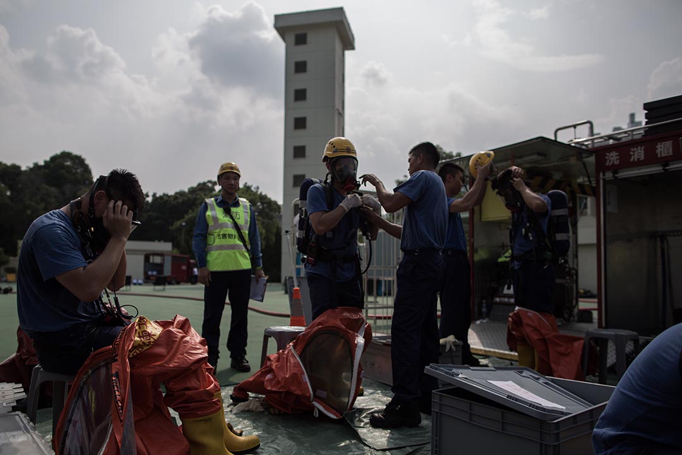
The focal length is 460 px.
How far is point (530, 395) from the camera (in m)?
2.301
